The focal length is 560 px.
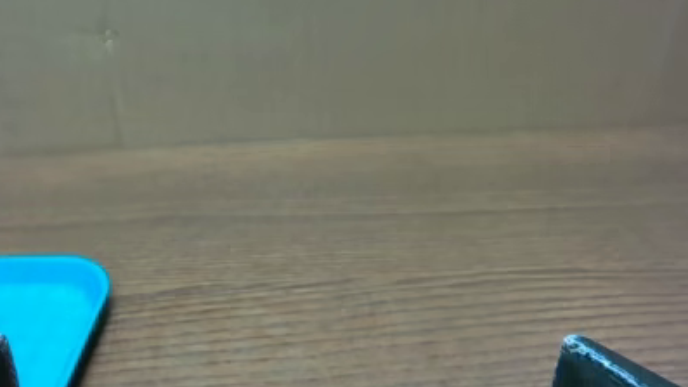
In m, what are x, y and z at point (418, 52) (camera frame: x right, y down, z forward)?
(0.081, -0.156, 0.629)

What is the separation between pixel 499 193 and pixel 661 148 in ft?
0.711

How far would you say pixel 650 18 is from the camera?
0.644m

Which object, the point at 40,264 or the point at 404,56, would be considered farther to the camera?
the point at 404,56

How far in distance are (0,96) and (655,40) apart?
29.11 inches

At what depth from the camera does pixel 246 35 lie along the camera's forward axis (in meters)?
0.595

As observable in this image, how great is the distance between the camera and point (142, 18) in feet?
1.876

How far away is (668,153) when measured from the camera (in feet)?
2.012

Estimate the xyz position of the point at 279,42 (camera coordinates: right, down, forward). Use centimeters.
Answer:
(-7.1, -16.5, 60.4)

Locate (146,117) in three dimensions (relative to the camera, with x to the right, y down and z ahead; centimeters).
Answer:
(-22.8, -8.8, 62.4)

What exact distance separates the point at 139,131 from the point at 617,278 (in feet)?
1.623

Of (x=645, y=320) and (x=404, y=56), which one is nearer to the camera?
(x=645, y=320)

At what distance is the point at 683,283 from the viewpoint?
42.3 centimetres

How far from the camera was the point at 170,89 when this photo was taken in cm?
61.2

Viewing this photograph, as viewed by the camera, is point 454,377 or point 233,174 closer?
point 454,377

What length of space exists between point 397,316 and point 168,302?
158 millimetres

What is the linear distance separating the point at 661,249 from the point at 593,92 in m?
0.273

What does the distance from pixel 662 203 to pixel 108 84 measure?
0.561 m

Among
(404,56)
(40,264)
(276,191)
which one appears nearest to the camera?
(40,264)

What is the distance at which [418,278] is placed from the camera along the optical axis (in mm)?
421

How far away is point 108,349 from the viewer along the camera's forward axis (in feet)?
1.144

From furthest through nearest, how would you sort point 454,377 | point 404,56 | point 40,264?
point 404,56
point 40,264
point 454,377

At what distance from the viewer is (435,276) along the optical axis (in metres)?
0.424
